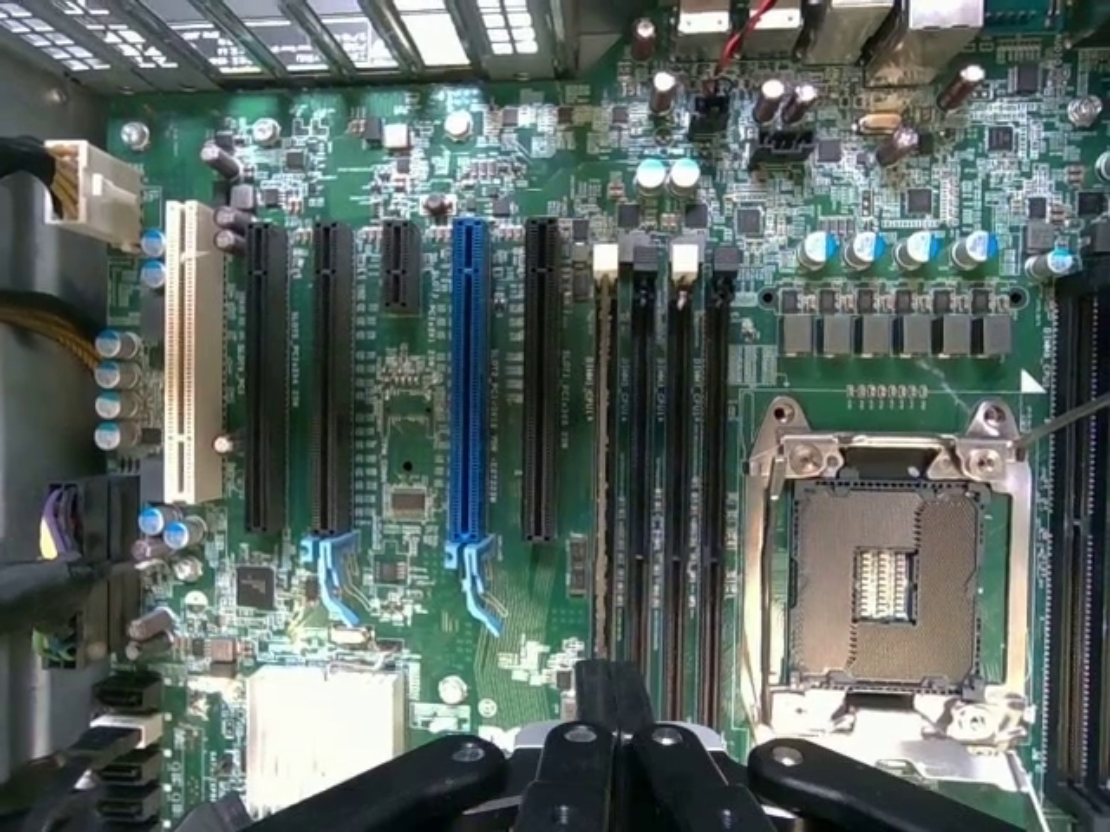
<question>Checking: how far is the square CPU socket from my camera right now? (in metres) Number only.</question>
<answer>0.189</answer>
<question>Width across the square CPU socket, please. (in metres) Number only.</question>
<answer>0.048</answer>
